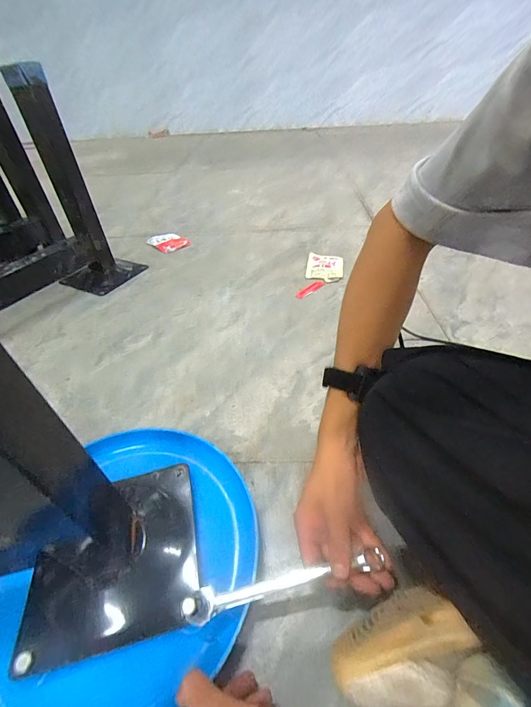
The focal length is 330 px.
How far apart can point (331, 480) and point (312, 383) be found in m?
0.235

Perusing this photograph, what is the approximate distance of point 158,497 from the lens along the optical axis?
1.270ft

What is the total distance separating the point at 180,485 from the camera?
40.2cm

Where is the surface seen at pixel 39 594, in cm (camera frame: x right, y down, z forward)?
(-21.5, 23.0, 31.7)

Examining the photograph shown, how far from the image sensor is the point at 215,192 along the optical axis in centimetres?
132.8

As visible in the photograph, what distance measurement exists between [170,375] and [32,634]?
0.353 meters

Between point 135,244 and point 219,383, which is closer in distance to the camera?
point 219,383

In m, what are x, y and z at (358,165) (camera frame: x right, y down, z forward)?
(0.427, -0.866, 1.530)

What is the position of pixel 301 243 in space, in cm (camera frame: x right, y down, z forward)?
(10.4, -31.2, 94.6)

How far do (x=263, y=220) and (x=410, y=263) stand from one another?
863 millimetres

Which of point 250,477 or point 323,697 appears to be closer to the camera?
point 323,697

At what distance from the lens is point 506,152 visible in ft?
0.721

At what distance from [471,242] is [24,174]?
0.988 m

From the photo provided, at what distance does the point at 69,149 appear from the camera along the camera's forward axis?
73.2cm

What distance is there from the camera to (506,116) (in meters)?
0.218

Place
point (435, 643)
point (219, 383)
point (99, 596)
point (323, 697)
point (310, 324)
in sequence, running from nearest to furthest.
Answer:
point (435, 643), point (323, 697), point (99, 596), point (219, 383), point (310, 324)

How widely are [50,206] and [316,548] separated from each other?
1002 mm

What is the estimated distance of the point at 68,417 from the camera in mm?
513

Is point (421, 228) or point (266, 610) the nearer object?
point (421, 228)

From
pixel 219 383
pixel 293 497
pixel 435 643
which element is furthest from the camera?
pixel 219 383

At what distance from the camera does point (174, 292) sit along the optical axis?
772mm

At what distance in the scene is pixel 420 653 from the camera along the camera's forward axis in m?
0.222

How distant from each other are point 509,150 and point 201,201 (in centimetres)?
120.1
